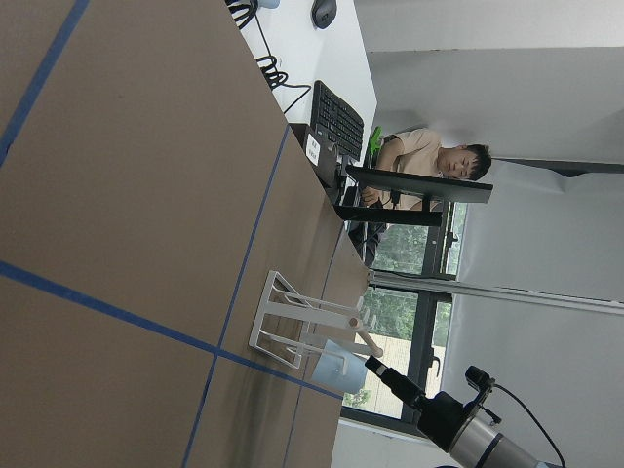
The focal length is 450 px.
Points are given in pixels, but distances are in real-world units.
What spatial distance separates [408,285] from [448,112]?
1521 millimetres

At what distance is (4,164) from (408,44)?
86.63 inches

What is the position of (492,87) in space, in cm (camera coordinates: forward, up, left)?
(230.0, 75.9, -91.5)

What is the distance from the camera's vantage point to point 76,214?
1.318ft

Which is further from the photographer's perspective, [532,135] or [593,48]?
[532,135]

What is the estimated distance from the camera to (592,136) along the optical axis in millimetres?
2465

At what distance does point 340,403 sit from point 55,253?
1.094 metres

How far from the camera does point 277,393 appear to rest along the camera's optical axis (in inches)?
34.36

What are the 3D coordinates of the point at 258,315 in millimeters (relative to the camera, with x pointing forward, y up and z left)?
(755, -131, 89)

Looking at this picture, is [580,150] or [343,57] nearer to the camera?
[343,57]

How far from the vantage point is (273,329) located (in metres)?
0.825

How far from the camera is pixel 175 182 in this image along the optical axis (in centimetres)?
52.4

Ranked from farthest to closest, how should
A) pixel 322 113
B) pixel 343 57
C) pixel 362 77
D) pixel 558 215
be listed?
pixel 558 215 → pixel 362 77 → pixel 343 57 → pixel 322 113

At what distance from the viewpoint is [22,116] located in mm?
346

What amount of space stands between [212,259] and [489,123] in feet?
7.762

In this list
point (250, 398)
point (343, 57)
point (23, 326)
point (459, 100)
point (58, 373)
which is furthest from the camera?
point (459, 100)

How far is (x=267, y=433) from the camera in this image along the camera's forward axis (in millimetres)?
847

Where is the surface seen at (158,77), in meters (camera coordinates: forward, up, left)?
(0.479, 0.168, 0.163)

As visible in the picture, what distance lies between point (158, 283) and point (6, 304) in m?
0.177

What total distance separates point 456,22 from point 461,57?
0.173 m

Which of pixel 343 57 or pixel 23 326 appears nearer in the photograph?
pixel 23 326

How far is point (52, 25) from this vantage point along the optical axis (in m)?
0.359

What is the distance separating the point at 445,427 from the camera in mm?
669
